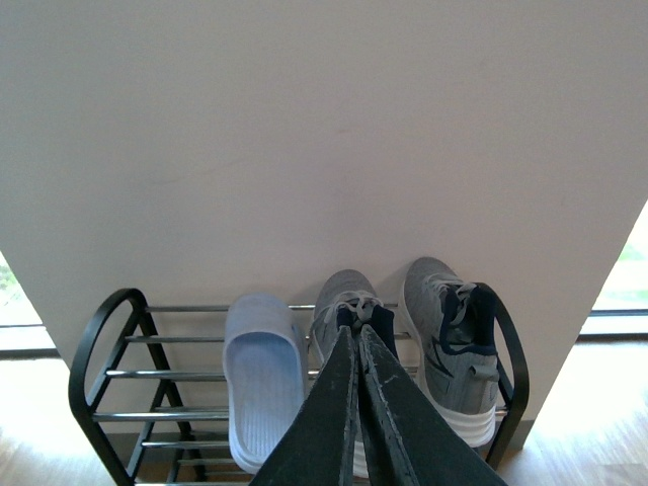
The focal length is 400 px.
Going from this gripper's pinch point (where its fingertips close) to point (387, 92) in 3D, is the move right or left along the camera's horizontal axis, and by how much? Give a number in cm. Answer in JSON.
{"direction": "right", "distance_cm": 6.1}

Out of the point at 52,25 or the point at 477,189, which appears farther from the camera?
the point at 477,189

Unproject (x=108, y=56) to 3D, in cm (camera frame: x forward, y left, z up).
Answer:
(40.9, 22.1, 19.6)

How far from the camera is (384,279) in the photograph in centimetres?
58.1

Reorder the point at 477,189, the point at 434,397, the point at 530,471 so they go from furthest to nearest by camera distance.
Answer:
the point at 530,471, the point at 477,189, the point at 434,397

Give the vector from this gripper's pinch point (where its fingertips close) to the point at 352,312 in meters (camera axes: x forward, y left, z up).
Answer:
(0.330, -0.023, -0.046)

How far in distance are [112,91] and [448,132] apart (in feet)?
1.224

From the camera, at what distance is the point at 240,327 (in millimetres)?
460

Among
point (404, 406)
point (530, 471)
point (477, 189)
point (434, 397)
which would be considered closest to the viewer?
point (404, 406)

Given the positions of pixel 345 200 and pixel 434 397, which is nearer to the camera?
pixel 434 397

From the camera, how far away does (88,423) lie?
1.488ft

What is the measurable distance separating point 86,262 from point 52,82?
0.773 feet

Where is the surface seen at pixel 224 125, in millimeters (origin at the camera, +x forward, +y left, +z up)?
(452, 112, 138)

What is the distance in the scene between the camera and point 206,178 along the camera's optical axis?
19.17 inches

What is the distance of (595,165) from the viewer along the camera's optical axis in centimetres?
49.8

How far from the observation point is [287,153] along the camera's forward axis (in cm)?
47.2

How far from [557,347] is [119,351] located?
681mm

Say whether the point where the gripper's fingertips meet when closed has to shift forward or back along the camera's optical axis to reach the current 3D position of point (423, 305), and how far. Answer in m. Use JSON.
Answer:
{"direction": "forward", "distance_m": 0.366}

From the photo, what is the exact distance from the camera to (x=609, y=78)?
44.1 centimetres

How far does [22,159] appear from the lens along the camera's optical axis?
46.5 cm

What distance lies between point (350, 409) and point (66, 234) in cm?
56.8

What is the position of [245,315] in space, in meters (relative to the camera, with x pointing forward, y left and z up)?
(0.481, 0.094, -0.081)

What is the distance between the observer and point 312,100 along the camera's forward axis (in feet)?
1.441

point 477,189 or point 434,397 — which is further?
point 477,189

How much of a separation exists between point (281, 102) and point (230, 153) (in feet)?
0.281

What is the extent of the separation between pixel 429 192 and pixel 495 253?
14.4 cm

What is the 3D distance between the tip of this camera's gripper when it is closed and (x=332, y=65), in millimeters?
384
